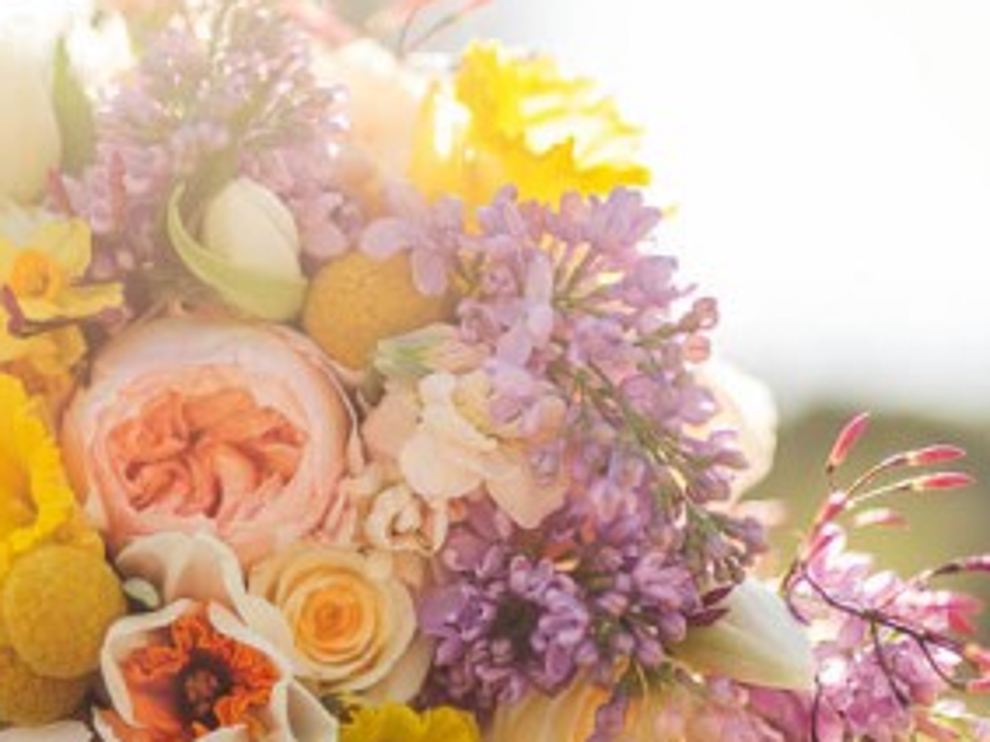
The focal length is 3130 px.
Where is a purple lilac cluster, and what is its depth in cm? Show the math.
Pixel: (582, 432)
Edges: (557, 204), (596, 677)
Size in pixels = sqrt((596 - 557)^2 + (677 - 204)^2) = 475 px
Actual size: about 10.4 cm
Distance from the camera = focal length * actual size / size in pixels = 3130 * 10.4 / 475 = 68.5 cm
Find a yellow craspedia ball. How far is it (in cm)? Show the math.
Pixel: (369, 306)
Edges: (306, 316), (446, 292)
Size in pixels = sqrt((446 - 306)^2 + (316 - 292)^2) = 142 px
Actual size: about 3.2 cm
Distance from the camera = focal length * actual size / size in pixels = 3130 * 3.2 / 142 = 70.5 cm
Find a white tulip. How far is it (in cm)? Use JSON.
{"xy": [5, 99], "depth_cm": 72.9}
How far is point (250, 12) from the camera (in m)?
0.73
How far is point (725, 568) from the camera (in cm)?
68.4
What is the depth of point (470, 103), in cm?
74.3
